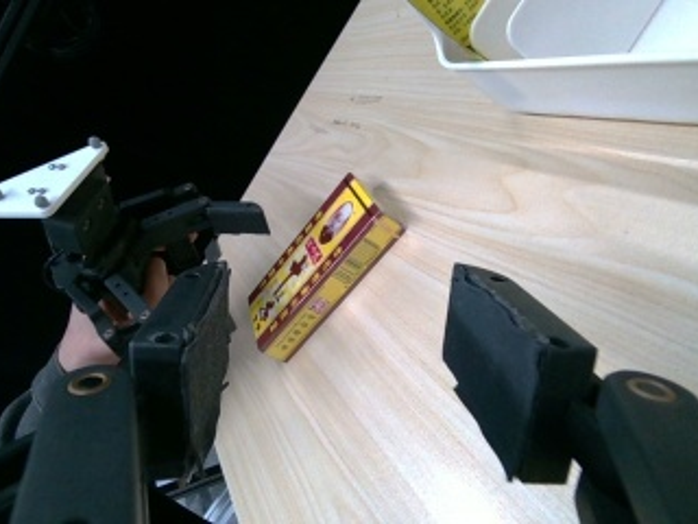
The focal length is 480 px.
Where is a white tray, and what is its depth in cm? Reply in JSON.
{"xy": [594, 84], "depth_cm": 17.2}
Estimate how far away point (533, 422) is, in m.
0.072
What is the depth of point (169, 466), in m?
0.074
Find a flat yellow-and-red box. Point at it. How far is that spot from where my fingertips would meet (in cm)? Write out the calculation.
Where the fingertips would meet: at (329, 289), depth: about 11.2 cm
Flat yellow-and-red box: at (326, 267), depth: about 29.0 cm
Ahead = object depth - fingertip depth = 29.0 - 11.2 = 17.8 cm
Right of the fingertips: about 1.2 cm
Down from the fingertips: about -0.3 cm
Total distance = sqrt(ahead^2 + right^2 + down^2) = sqrt(17.8^2 + 1.2^2 + (-0.3)^2) = 17.8 cm
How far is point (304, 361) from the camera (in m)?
0.309
